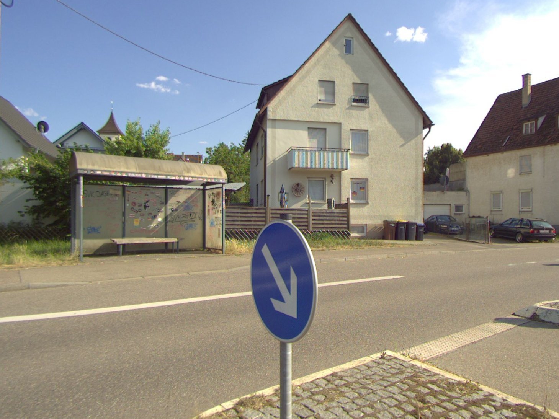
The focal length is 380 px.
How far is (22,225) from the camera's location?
47.7ft

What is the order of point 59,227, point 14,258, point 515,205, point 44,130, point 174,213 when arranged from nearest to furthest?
point 14,258 → point 174,213 → point 59,227 → point 515,205 → point 44,130

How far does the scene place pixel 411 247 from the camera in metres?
14.1

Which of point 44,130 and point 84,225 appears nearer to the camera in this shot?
point 84,225

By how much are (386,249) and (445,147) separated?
182ft

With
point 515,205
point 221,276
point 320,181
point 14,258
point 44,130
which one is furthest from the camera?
point 44,130

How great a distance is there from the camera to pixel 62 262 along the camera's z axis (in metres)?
9.03

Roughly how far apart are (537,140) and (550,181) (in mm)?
3075

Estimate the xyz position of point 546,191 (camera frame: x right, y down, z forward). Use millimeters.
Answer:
(19659, -1285, 26924)

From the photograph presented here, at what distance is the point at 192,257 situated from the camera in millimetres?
10279

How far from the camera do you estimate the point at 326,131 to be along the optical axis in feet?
69.6

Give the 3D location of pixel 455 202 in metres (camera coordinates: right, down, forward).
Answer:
(15.96, -0.56, 33.47)

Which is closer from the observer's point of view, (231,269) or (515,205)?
(231,269)

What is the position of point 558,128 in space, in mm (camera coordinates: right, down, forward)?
(20222, -5626, 26484)

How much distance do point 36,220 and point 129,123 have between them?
16740 millimetres

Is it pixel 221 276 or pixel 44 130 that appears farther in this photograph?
pixel 44 130

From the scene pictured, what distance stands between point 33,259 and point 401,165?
18431 millimetres

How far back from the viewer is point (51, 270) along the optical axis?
808 cm

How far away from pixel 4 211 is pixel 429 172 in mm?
61883

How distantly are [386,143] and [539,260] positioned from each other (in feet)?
37.5

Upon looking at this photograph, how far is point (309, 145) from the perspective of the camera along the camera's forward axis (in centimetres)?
2110

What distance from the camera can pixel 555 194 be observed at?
2632 centimetres

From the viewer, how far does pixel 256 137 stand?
25.2 metres
